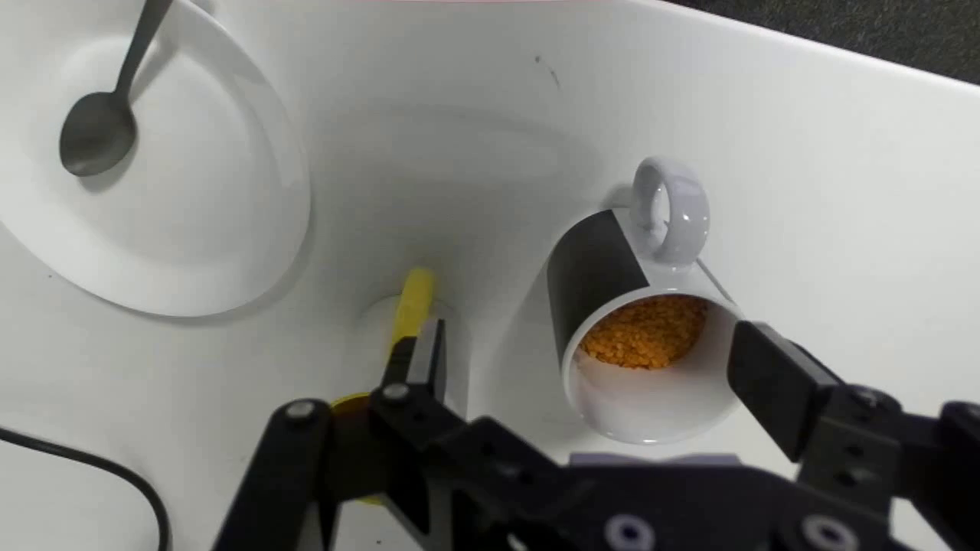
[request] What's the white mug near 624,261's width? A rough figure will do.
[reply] 76 mm
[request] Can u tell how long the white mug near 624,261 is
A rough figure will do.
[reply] 125 mm
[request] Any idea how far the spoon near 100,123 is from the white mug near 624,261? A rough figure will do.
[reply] 279 mm
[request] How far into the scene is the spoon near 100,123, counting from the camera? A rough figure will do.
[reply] 276 mm
